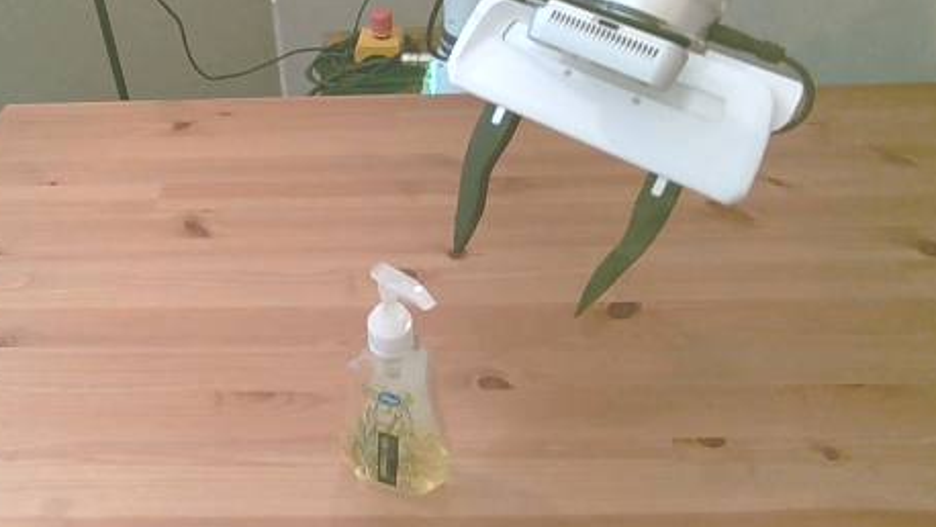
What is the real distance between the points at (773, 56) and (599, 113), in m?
0.099
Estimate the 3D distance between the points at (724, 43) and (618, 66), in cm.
6.0
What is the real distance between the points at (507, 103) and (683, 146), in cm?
10.7
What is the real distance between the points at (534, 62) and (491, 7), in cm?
4.5
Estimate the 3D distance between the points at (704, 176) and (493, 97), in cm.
13.3
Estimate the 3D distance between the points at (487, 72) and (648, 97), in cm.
9.9
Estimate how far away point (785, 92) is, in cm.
45.0
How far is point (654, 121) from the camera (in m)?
0.466
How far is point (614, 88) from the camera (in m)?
0.477
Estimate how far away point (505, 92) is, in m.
0.506
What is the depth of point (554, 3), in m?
0.487
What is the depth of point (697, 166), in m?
0.453
